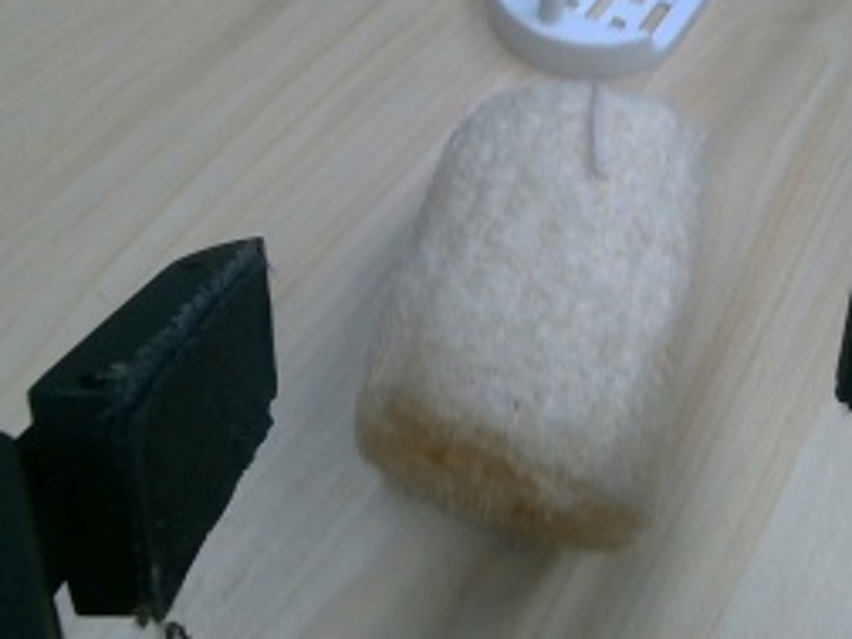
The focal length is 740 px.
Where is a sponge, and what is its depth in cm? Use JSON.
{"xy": [525, 343], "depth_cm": 12.5}
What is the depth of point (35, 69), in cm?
24.4
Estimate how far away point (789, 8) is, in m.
0.253
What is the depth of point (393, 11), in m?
0.255
